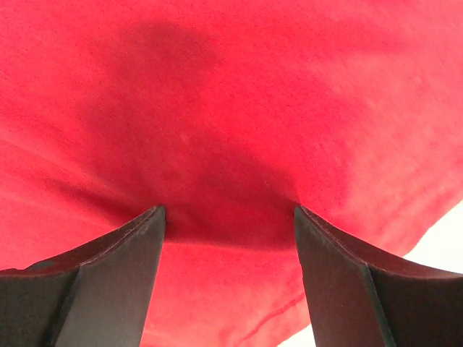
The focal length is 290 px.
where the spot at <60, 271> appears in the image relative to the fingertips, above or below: Below.
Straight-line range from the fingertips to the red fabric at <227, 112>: 55 mm.
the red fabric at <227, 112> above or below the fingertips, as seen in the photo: Above.
